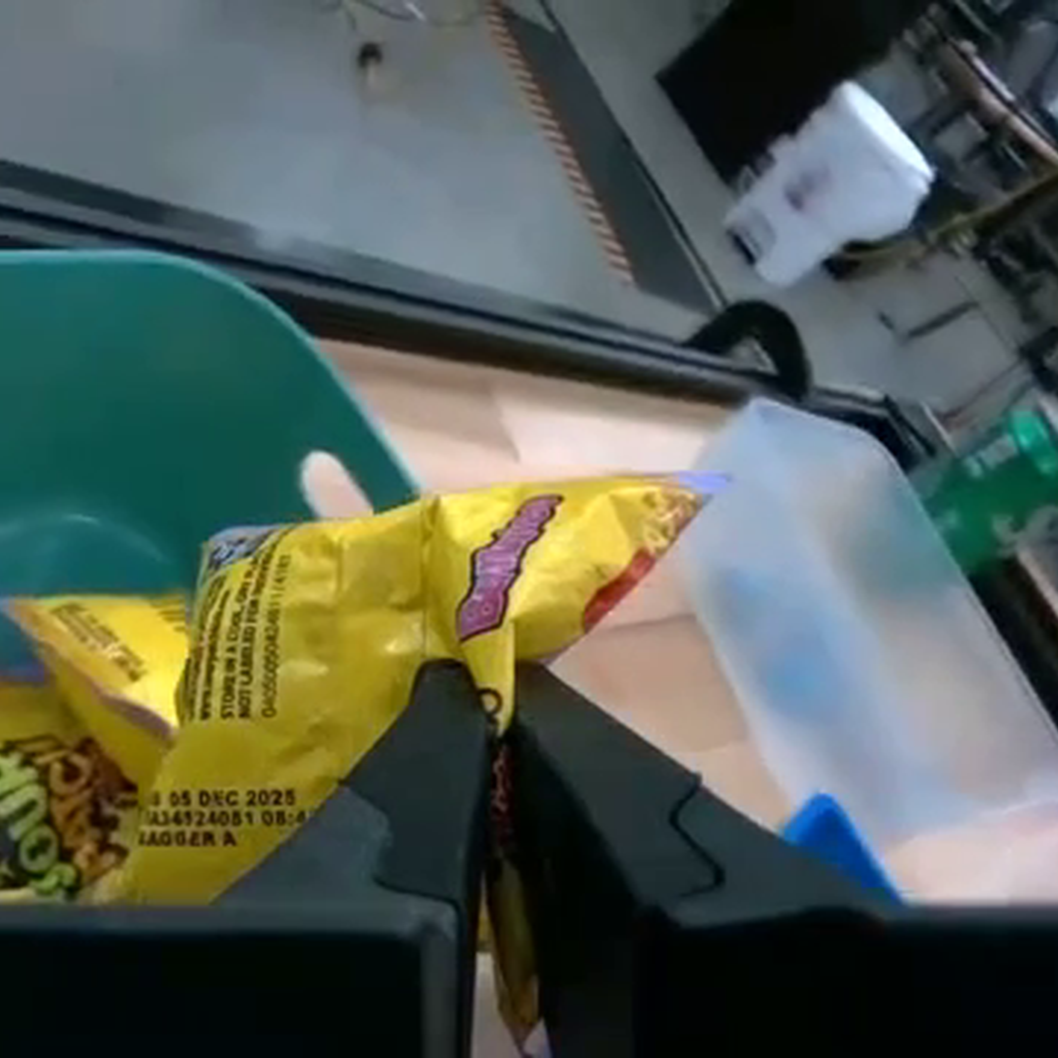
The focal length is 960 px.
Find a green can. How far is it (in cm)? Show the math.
Location: (1027, 474)
Edges: (982, 435), (1044, 528)
Span in the image = √((1044 − 982)² + (528 − 435)²) = 112 px
Real span ≈ 5.5 cm
Depth = focal length × real span ÷ span in the image = 960 × 5.5 ÷ 112 = 47.1 cm
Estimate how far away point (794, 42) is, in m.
3.88
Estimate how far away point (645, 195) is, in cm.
342.4
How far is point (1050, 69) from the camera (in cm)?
420.3
